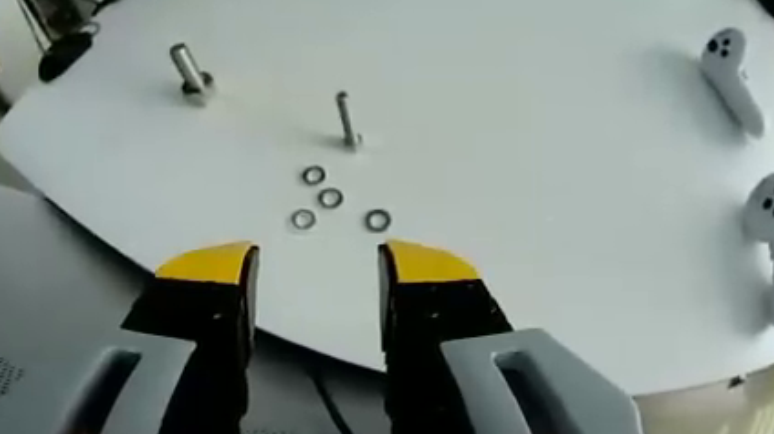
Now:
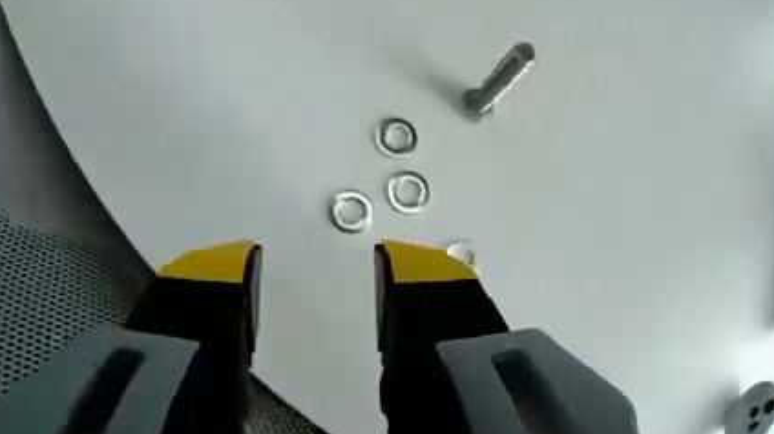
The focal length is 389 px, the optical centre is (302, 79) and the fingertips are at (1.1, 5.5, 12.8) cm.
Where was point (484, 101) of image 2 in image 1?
[353, 138]
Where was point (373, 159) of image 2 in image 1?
[304, 191]
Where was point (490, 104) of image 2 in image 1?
[357, 138]
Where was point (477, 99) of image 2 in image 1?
[349, 138]
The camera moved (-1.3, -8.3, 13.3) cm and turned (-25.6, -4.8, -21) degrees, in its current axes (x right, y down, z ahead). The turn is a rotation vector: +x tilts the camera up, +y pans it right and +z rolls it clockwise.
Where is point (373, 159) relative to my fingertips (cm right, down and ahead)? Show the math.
Same point in image 1: (304, 191)
Lens distortion: small
With the camera's turn undone = (304, 191) rotated by (25.6, 4.8, 21) degrees = (328, 17)
Shift in y = 17 - 159 = -142 px
Pixels from centre = 17 - 79 = -62 px
Depth = (focal length × move down - pixels from centre × move ahead) / shift = (389 × (-8.3) - (-62) × 13.3) / (-142) = (-3228.7 - (-824.6)) / (-142) = -2404.1 / (-142) = 16.9 cm
Right of the camera ≈ 3.2 cm
Down from the camera ≈ 3.6 cm
Offset = (right, down, depth) - fingertips = (3.2, 3.6, 16.9) - (1.1, 5.5, 12.8) = (2.1, -1.9, 4.1) cm
Between the fingers? no
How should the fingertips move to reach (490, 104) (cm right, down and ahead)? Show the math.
Same point in image 1: (357, 138)
Lens distortion: large, but it mostly cancels out here
With the camera's turn undone = (357, 138) rotated by (25.6, 4.8, 21) degrees = (399, -13)
Shift in y = -13 - 104 = -117 px
Pixels from centre = -13 - 79 = -92 px
Depth = (focal length × move down - pixels from centre × move ahead) / shift = (389 × (-8.3) - (-92) × 13.3) / (-117) = (-3228.7 - (-1223.6)) / (-117) = -2005.1 / (-117) = 17.1 cm
Right of the camera ≈ 9.0 cm
Down from the camera ≈ 1.2 cm
Offset = (right, down, depth) - fingertips = (9.0, 1.2, 17.1) - (1.1, 5.5, 12.8) = (7.9, -4.3, 4.3) cm
Between the fingers? no
